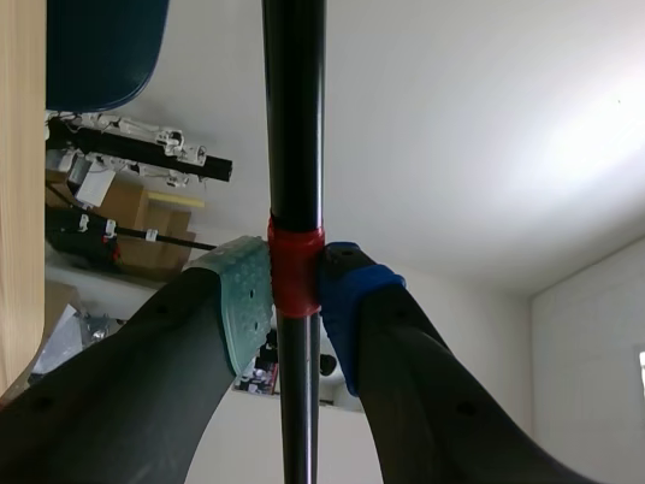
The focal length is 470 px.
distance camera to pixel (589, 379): 2.30 m.
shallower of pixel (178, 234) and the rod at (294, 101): The rod at (294, 101).
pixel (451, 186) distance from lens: 2.01 m.
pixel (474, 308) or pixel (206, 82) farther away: Pixel (474, 308).
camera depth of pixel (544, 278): 2.63 m.
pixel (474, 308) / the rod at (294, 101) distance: 2.94 m.
